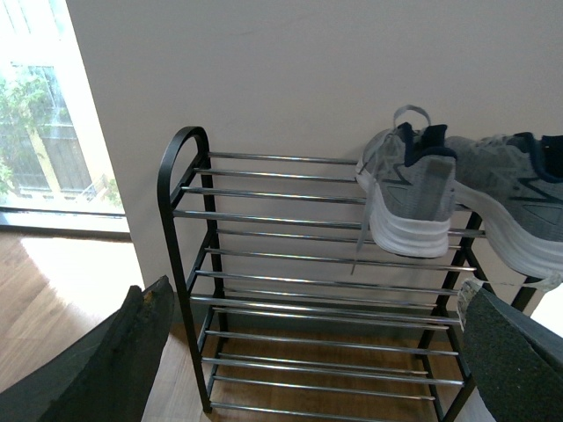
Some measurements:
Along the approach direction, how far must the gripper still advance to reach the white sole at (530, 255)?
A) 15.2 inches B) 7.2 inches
B
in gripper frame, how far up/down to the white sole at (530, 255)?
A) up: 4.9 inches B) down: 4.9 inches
B
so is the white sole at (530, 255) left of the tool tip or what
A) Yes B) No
B
